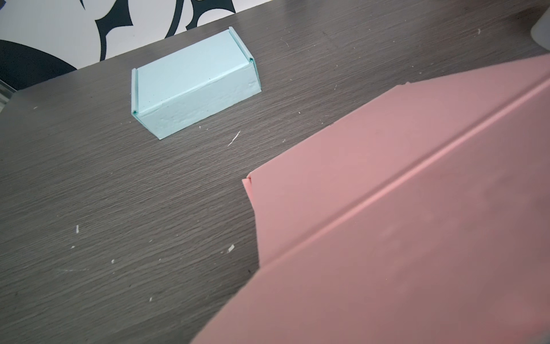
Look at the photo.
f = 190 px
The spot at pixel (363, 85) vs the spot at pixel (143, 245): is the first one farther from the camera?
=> yep
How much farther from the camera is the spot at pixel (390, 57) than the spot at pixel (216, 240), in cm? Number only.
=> 8.3
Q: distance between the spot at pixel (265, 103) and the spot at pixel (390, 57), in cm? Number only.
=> 17.4
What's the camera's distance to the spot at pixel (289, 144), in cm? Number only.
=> 21.1
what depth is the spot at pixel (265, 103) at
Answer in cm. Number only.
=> 25.1
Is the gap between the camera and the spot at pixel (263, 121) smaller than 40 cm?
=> yep
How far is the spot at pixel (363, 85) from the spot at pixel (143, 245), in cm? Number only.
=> 28.7
